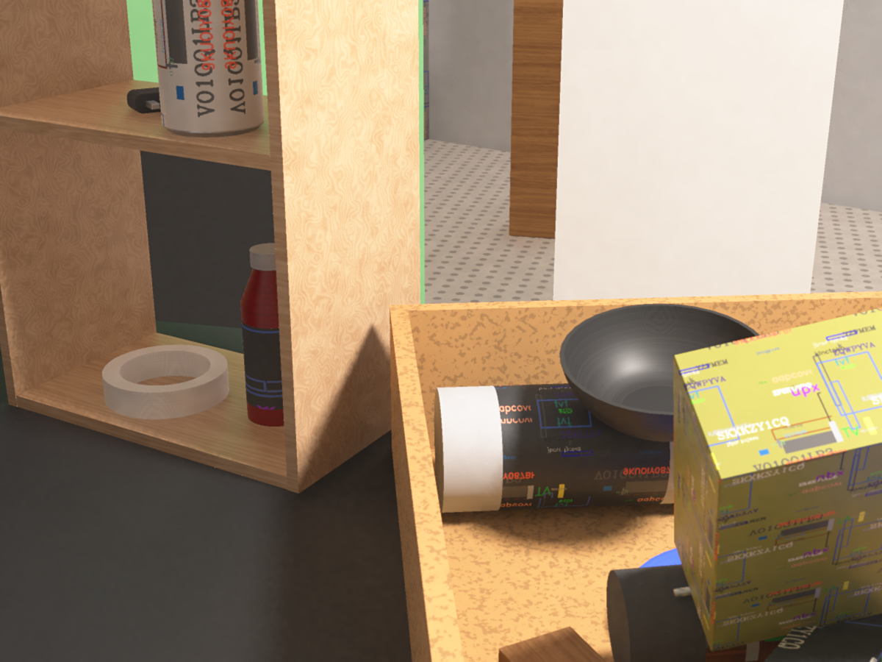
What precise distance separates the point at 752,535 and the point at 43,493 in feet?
1.87

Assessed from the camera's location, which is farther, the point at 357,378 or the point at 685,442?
the point at 357,378

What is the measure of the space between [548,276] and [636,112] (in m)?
1.32

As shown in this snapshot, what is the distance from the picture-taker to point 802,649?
0.57m

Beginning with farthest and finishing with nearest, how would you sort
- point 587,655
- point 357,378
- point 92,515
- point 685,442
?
1. point 357,378
2. point 92,515
3. point 587,655
4. point 685,442

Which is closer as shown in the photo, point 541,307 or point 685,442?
point 685,442

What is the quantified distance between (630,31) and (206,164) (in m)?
0.75

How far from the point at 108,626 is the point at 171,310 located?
153.5cm

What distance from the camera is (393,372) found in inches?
35.03

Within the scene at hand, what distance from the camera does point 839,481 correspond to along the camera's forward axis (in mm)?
510

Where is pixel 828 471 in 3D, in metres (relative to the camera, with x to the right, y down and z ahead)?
(0.158, 0.057, 0.502)

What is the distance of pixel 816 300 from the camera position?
0.95 meters

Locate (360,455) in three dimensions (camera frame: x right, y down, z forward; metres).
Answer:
(-0.063, 0.098, 0.966)

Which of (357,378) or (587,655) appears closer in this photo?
(587,655)

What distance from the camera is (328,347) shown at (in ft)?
2.97

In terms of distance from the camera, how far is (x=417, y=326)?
931 millimetres

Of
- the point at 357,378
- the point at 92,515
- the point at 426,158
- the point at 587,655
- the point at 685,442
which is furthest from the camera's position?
the point at 426,158

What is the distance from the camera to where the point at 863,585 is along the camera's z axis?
0.59 meters

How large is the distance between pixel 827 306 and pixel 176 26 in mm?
528

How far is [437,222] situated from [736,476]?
325.9cm

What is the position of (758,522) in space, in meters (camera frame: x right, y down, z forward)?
(0.135, 0.082, 0.525)

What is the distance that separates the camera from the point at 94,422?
3.299 feet

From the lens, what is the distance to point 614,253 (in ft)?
6.69
